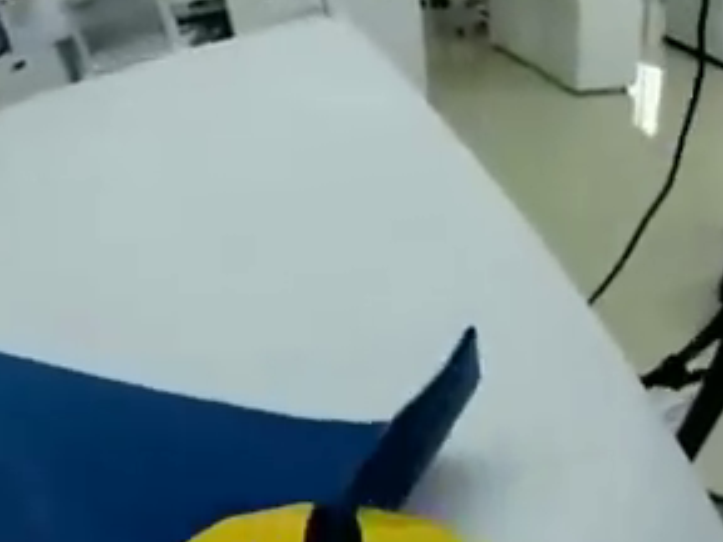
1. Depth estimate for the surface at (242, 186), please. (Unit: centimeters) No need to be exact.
41 centimeters
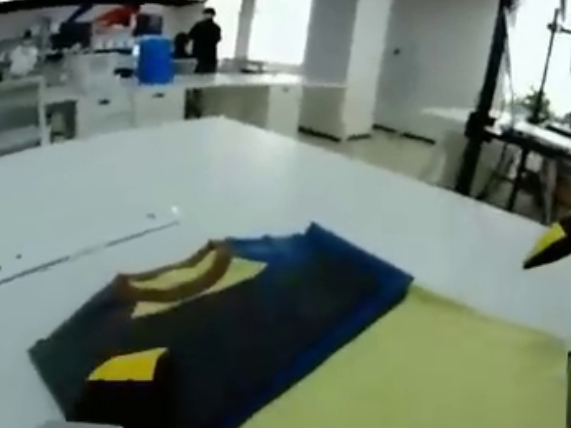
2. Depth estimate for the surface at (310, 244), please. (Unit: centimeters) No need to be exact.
41 centimeters
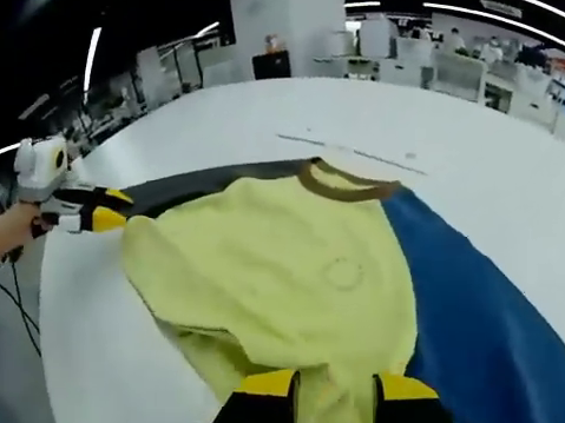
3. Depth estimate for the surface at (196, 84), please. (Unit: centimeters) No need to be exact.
519 centimeters
